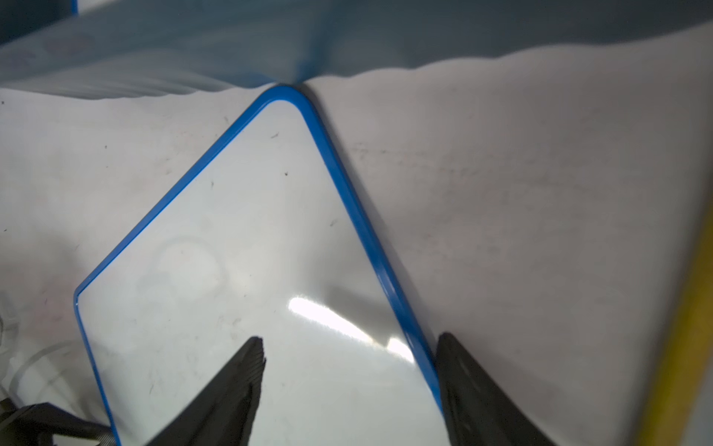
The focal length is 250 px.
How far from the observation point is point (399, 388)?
109 millimetres

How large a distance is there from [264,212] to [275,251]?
0.063 feet

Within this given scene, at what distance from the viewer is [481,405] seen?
0.065 meters

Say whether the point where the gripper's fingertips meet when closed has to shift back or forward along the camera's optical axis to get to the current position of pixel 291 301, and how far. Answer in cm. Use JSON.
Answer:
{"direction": "forward", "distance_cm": 3.3}

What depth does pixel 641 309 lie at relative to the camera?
0.075 metres

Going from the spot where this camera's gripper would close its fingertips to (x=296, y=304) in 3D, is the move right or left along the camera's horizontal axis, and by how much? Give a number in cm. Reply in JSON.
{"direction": "left", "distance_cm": 2.7}

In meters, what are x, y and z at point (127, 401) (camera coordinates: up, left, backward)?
(-0.145, 0.184, -0.208)

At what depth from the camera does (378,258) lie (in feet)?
0.342

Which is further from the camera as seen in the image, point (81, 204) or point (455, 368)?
point (81, 204)

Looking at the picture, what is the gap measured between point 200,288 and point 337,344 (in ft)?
0.310

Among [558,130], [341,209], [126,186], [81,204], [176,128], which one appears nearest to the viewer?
[558,130]

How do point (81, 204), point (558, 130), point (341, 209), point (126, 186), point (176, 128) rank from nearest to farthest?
point (558, 130)
point (341, 209)
point (176, 128)
point (126, 186)
point (81, 204)

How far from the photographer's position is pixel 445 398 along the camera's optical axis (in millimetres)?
89

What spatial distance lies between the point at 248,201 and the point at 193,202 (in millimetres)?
44

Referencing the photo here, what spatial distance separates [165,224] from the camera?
163mm

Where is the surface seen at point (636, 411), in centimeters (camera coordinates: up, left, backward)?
(-5.7, -9.0, -7.8)

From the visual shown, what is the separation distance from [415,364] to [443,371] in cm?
1.6

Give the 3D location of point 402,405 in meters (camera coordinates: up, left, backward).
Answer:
(-0.078, -0.024, -0.109)

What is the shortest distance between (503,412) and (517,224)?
0.053 m

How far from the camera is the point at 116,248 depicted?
0.191 meters

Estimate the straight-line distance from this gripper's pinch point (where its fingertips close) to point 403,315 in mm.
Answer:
26

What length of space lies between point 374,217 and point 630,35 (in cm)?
9.1

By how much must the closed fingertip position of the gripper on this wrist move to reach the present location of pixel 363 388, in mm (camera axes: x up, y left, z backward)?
(-25, -6, -21)

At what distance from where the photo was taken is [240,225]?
0.136 m

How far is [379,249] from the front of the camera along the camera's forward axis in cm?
10.5

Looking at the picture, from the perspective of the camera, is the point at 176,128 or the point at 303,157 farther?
the point at 176,128

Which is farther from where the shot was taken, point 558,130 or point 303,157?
point 303,157
